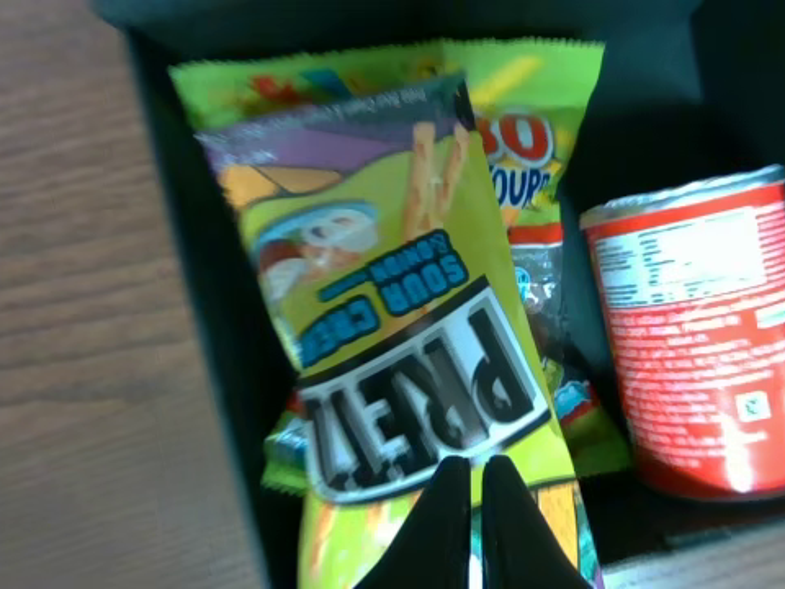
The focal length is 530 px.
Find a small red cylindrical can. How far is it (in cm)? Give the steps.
Pixel: (692, 244)
Edge pixels: (680, 187), (744, 498)
Size in the image = sqrt((744 - 680)**2 + (498 - 187)**2) = 318 px
Real size ~ 9.9 cm
Depth = focal length * real size / size in the image = 530 * 9.9 / 318 = 16.5 cm
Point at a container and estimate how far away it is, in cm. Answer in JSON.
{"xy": [718, 100], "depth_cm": 21.0}
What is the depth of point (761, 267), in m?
0.16
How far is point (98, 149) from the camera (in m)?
0.21
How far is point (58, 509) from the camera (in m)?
0.22
